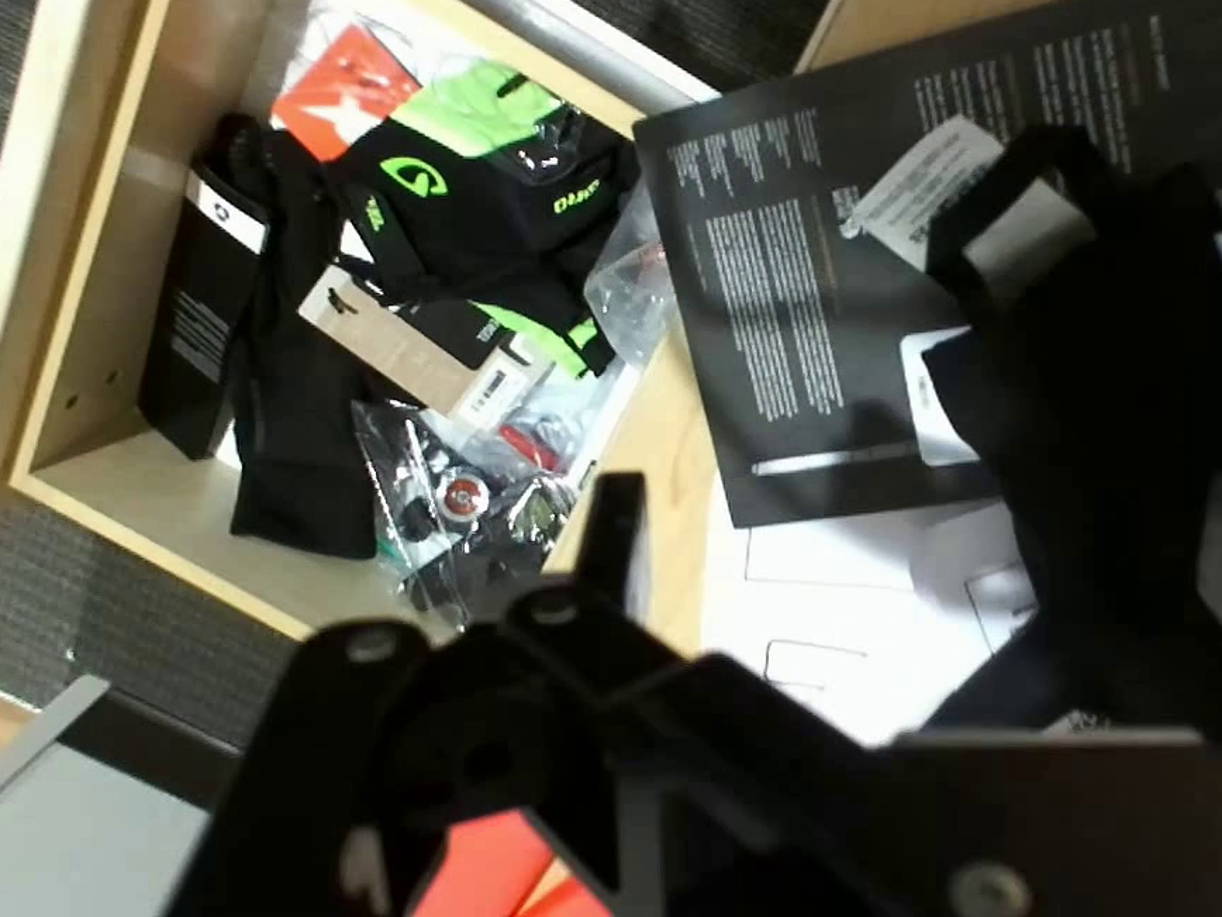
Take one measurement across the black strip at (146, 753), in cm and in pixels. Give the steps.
Physical span: about 9.2 cm
Edge pixels: (135, 778), (165, 714)
Apparent span = sqrt((165 - 135)^2 + (778 - 714)^2) = 71 px
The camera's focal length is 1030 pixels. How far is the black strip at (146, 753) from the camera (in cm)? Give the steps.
Depth = focal length * physical span / apparent span = 1030 * 9.2 / 71 = 133.5 cm
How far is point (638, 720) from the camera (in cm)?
9.1
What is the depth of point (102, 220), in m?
0.468
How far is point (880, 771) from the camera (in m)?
0.083
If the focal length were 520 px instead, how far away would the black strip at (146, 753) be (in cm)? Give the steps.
Depth = focal length * physical span / apparent span = 520 * 9.2 / 71 = 67.4 cm
